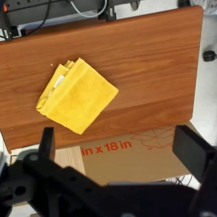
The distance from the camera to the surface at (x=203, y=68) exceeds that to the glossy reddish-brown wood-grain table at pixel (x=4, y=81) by 99.5 centimeters.
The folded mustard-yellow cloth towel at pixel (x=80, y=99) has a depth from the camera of 62.3 centimeters.
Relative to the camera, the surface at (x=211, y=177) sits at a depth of 9.7 centimeters.
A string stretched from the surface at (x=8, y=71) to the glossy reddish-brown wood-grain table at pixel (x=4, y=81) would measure 2.8 centimeters.
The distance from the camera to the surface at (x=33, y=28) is 56.1 centimeters.
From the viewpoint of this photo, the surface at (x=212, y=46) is 148.8 centimeters away.
